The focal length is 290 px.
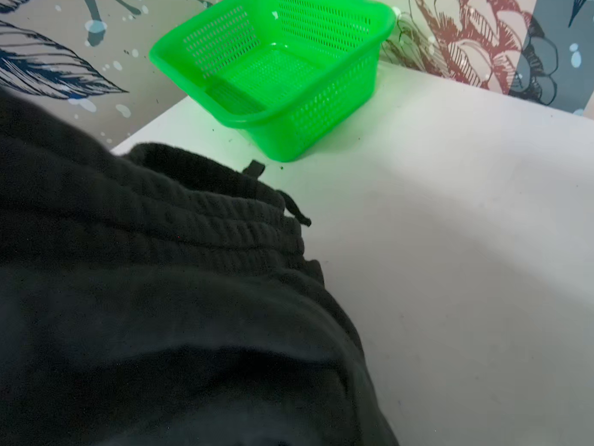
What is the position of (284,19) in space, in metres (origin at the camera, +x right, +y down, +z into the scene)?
(-0.021, -0.369, 0.557)

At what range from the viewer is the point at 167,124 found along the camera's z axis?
0.560 meters

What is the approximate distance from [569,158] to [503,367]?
22.5 cm

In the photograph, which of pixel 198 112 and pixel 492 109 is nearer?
pixel 492 109

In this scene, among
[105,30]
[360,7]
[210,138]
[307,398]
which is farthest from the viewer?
[105,30]

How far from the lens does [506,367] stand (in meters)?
0.204

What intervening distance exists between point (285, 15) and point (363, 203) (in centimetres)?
42.6

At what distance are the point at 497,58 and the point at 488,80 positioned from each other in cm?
2.8

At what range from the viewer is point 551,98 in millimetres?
319

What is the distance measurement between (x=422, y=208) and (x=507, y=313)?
0.122 m

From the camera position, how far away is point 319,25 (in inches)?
19.03

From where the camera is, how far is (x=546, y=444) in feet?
0.579

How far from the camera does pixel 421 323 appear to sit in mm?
241

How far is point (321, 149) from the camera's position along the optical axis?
1.304 ft

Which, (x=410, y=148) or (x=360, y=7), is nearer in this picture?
(x=410, y=148)

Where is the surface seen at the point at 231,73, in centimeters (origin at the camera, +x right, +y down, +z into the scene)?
(-12.5, -27.9, 58.7)

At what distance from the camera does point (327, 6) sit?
1.466 ft

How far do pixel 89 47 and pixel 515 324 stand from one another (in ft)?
2.365

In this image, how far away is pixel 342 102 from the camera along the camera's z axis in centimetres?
37.5

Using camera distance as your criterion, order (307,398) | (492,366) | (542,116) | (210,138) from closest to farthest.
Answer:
(307,398) < (492,366) < (542,116) < (210,138)

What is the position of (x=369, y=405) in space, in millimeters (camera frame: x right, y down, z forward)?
(19, 44, 75)

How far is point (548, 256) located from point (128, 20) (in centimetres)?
71.6

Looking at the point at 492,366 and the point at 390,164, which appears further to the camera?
the point at 390,164
